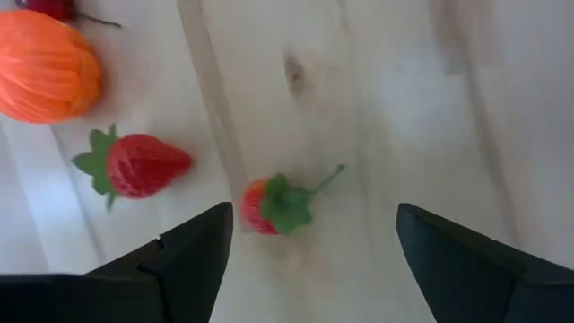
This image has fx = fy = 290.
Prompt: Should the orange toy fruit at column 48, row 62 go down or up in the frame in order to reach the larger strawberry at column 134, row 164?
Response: down

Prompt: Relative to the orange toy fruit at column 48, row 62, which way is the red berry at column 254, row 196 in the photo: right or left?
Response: right

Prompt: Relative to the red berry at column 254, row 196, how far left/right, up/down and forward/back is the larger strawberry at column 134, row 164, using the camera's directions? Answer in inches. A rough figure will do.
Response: left by 2 inches, then up by 1 inch, then forward by 0 inches

